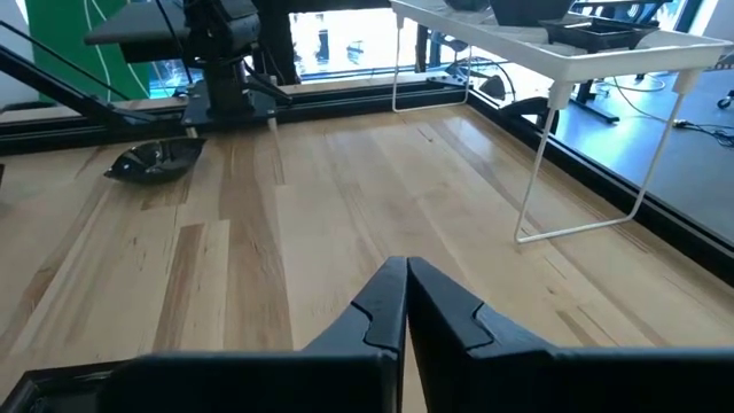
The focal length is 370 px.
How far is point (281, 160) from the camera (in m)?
0.45
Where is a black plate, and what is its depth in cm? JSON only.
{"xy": [158, 161], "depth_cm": 40.9}
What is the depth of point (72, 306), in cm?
26.4
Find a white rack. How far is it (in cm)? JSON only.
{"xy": [671, 51], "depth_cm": 25.0}
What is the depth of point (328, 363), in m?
0.04
